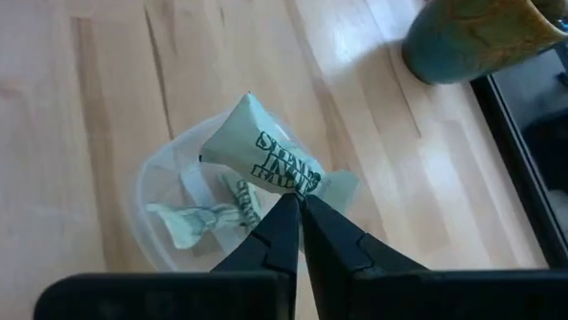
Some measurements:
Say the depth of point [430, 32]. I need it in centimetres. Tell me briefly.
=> Around 28.2 cm.
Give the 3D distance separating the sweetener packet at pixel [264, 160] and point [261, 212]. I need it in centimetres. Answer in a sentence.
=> It's about 7.7 cm.
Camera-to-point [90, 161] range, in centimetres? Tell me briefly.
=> 16.1 cm or so.
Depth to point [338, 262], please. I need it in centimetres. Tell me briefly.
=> 6.7 cm, roughly.
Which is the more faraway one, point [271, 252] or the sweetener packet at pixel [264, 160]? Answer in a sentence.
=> The sweetener packet at pixel [264, 160] is more distant.
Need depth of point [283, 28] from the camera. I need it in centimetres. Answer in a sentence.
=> It's about 25.7 cm away.
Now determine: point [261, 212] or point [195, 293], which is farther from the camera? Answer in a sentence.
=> It's point [261, 212].
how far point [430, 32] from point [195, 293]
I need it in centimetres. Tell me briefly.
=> Roughly 31.3 cm in a straight line.
